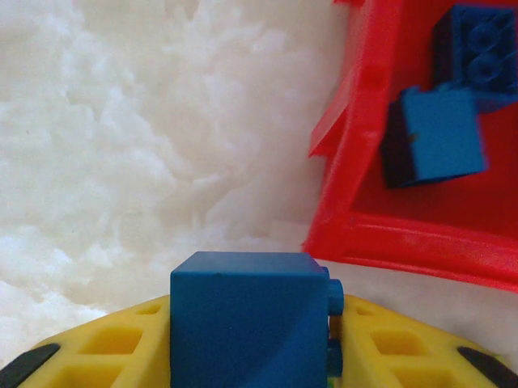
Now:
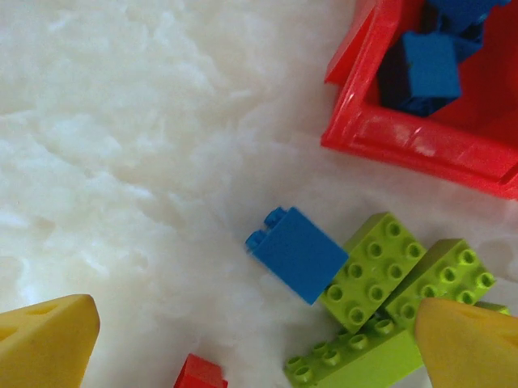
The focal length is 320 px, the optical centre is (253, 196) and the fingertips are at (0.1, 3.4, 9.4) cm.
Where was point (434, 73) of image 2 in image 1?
[447, 144]
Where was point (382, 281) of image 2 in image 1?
out of view
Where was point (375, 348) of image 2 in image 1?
out of view
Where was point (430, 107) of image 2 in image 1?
[446, 177]
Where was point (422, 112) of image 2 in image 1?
[434, 180]
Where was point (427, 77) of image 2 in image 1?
[438, 150]
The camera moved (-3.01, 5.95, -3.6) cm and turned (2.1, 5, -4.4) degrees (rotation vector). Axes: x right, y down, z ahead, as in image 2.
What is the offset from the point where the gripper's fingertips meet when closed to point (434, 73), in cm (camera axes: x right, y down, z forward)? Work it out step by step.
Match in image 1: (447, 144)
Lens distortion: small
Corrected for the turn = (447, 144) rotated by (-2.1, -5, 4.4) degrees = (413, 171)
Disparity in y = 171 - 73 = 98 px
Pixels from centre = 171 - 196 = -25 px
Depth = (focal length * move down - pixels from centre * move ahead) / disparity = (320 * 5.95 - (-25) * (-3.6)) / 98 = (1904 - 90) / 98 = 1814 / 98 = 18.5 cm
Right of the camera ~ 10.6 cm
Down from the camera ~ -7.3 cm
From the fingertips = (right, down, depth) - fingertips = (10.6, -7.3, 18.5) - (0.1, 3.4, 9.4) = (10.5, -10.7, 9.1) cm
Between the fingers? no
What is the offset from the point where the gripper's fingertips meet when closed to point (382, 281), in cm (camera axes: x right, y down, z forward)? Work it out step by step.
Match in image 1: out of view, so can't triangulate
Depth by eye ~ 17.1 cm
Right of the camera = (x - centre x) * depth / focal length = (382 - 253) * 17.1 / 320 = 6.9 cm
Down from the camera = (y - centre y) * depth / focal length = (281 - 196) * 17.1 / 320 = 4.5 cm
From the fingertips = (right, down, depth) - fingertips = (6.9, 4.5, 17.1) - (0.1, 3.4, 9.4) = (6.8, 1.1, 7.7) cm
Between the fingers? no
